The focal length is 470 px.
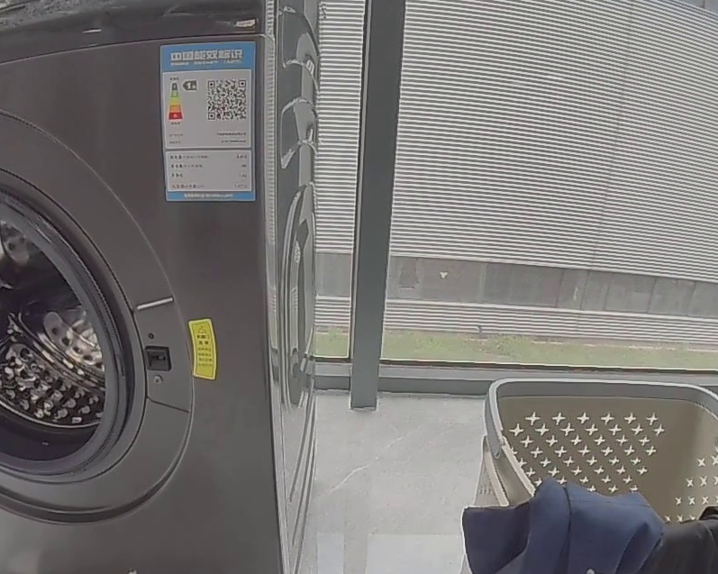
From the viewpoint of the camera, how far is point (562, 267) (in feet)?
3.95

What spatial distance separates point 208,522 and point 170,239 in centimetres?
30.5

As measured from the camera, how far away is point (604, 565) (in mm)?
343

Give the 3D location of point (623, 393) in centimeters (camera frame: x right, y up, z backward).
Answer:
(38.6, -14.6, -61.2)

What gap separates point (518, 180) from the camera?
1125 mm

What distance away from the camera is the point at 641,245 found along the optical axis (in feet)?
3.88

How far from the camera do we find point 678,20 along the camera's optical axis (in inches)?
38.43

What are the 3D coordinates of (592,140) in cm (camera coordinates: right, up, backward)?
(57.8, 37.8, -108.8)

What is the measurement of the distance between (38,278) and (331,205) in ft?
2.13

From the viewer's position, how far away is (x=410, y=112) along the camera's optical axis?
3.509 ft

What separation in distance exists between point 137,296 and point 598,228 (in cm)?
115.5

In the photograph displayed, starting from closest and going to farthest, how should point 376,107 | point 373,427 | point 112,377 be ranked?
1. point 112,377
2. point 376,107
3. point 373,427

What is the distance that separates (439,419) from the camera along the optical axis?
1120 millimetres

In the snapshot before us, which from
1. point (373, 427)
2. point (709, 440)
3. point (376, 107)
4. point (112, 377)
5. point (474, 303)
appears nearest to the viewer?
point (112, 377)

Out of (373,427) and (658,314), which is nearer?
(373,427)

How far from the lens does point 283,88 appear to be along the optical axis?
0.36 metres

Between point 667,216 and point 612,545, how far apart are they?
1.11 m

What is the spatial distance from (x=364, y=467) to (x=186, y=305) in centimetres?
69.8

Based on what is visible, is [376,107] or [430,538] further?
[376,107]

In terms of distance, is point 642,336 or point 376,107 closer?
point 376,107

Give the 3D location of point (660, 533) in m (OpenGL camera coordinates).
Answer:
(0.280, -0.217, -0.345)

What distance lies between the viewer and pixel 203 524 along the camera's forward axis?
447 millimetres

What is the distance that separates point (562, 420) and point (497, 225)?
646 mm
